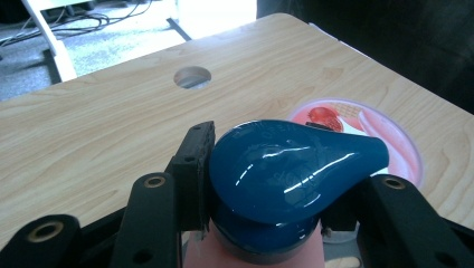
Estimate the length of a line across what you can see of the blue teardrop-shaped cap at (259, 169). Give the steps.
Real span ≈ 4.6 cm
Edges: (210, 160), (352, 186)
Span in pixels = √((352 - 210)² + (186 - 160)²) = 144 px
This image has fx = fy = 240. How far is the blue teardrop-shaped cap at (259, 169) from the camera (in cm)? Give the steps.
Depth = focal length × real span / span in pixels = 240 × 4.6 / 144 = 7.7 cm
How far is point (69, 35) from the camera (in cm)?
151.4
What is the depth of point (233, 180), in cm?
7.3
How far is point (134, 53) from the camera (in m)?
1.422
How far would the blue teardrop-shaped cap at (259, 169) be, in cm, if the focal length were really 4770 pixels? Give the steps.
Depth = focal length × real span / span in pixels = 4770 × 4.6 / 144 = 152.4 cm
